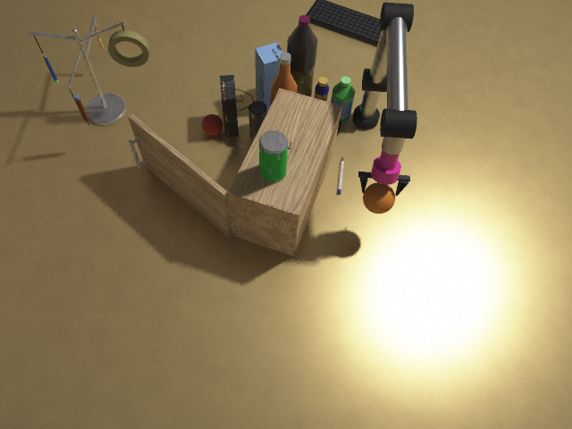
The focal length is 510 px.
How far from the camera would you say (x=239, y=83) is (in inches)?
66.75

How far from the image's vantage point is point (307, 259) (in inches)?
54.39

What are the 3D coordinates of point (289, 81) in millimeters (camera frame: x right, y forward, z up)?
(9, 1402, 366)

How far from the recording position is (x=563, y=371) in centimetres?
125.4

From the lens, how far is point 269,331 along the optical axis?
1.28m

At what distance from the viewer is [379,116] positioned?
1603 mm

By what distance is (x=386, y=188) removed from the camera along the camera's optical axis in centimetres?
127.0

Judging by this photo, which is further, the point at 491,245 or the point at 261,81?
the point at 261,81

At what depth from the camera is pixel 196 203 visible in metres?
1.41

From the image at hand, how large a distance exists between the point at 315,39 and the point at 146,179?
63.6cm

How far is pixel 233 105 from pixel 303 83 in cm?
24.4

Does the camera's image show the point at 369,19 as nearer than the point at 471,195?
No

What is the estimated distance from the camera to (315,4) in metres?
1.89

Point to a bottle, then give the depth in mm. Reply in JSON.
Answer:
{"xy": [303, 55], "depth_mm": 1464}

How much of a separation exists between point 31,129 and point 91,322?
68.0cm

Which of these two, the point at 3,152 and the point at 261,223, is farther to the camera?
the point at 3,152

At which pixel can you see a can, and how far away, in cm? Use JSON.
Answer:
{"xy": [256, 117], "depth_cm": 147.3}

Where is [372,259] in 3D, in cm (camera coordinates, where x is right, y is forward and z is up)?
(23.6, 138.8, -12.3)

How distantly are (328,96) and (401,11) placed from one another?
508mm
